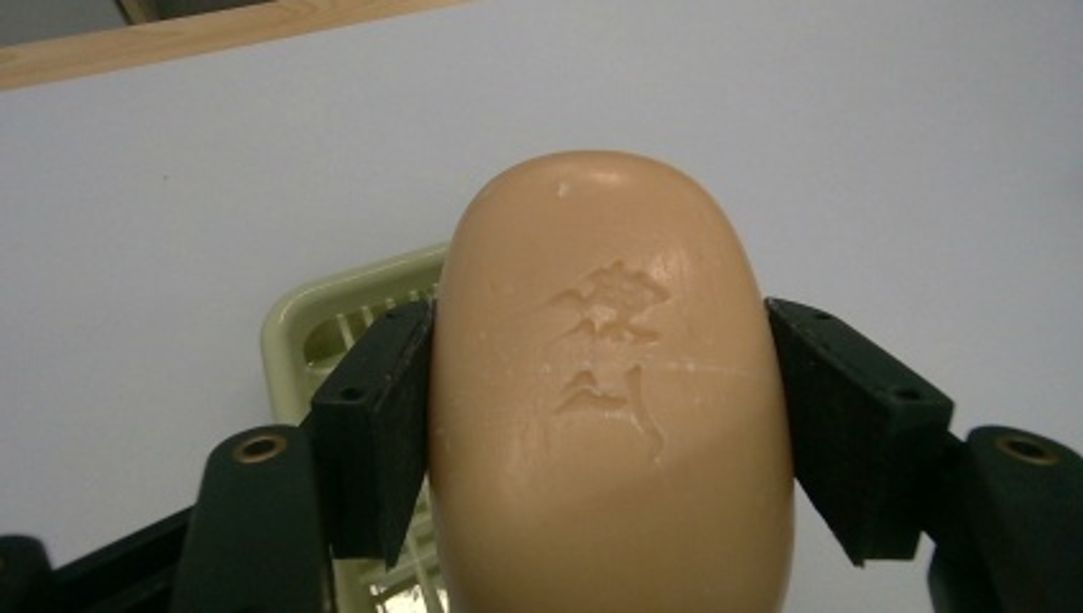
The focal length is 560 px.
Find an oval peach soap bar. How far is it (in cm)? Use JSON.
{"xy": [611, 471], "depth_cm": 6.9}
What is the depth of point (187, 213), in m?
0.238
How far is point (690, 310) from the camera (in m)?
0.079
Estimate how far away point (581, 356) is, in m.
0.075
